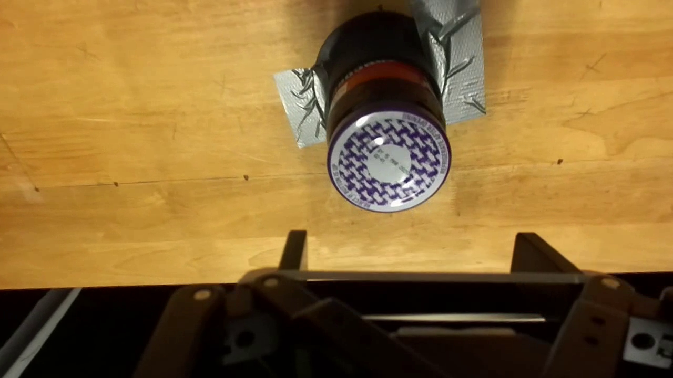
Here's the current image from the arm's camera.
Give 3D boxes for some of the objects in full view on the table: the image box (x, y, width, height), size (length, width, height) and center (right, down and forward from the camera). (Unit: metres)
1. jar with purple lid: [314, 12, 137, 201]; [0.081, 0.074, 0.137]; [0.029, -0.061, 0.256] m

